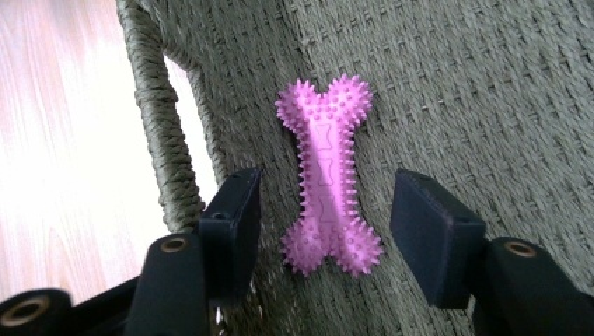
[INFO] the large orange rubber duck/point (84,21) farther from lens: no large orange rubber duck in this image
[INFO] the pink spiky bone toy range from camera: 0.175 metres
